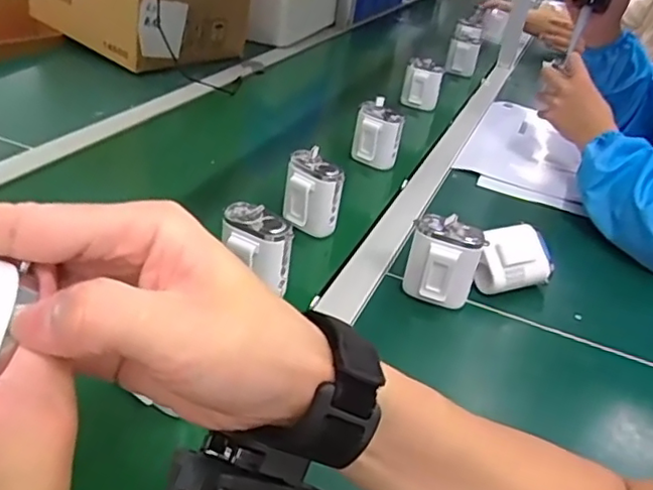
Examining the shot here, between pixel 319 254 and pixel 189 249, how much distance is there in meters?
0.527

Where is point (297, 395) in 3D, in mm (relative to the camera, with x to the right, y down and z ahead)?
(-10, 55, 226)

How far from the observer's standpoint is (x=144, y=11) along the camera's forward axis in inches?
41.70

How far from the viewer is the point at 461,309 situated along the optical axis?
64.0 centimetres

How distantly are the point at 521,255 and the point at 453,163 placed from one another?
0.331 m

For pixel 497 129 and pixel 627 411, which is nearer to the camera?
pixel 627 411

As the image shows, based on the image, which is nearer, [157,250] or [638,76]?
[157,250]

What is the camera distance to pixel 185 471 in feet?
0.789

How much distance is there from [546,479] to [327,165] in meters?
0.449

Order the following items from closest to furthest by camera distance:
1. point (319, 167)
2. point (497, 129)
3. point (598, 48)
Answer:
1. point (319, 167)
2. point (598, 48)
3. point (497, 129)

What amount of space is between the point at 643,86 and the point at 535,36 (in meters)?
0.737

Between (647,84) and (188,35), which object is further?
(188,35)

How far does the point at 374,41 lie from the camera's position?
4.620ft

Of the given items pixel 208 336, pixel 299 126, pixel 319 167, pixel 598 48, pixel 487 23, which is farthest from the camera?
pixel 487 23

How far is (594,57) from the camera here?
3.368 feet

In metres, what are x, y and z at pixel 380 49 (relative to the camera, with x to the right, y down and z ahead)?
(0.123, -0.445, 1.413)

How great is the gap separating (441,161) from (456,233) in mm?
379

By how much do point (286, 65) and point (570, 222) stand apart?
0.730 m

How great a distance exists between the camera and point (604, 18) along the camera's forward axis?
974 mm

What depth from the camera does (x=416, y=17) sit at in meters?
2.005

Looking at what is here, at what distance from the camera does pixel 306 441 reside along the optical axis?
23.1cm

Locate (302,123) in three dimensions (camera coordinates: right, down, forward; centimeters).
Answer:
(-5.3, -27.4, 139.9)

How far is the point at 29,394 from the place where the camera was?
0.187 metres
